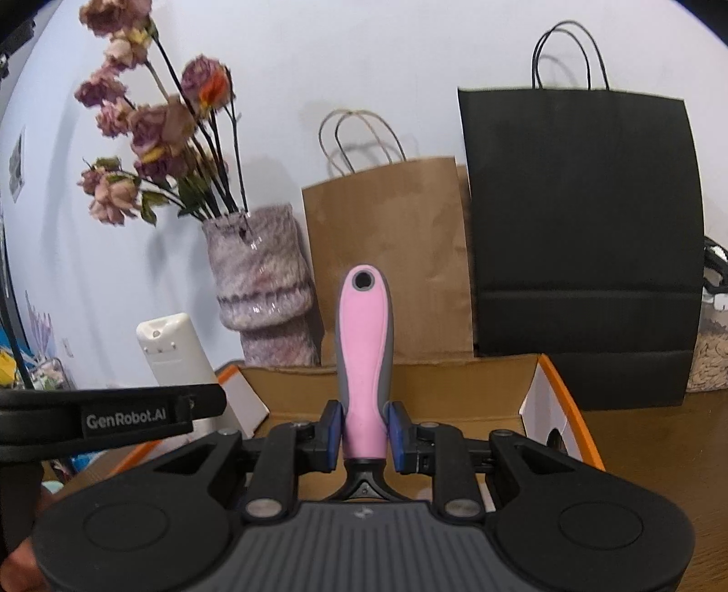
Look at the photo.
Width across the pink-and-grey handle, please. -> about 0.026 m
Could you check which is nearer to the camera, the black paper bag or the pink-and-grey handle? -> the pink-and-grey handle
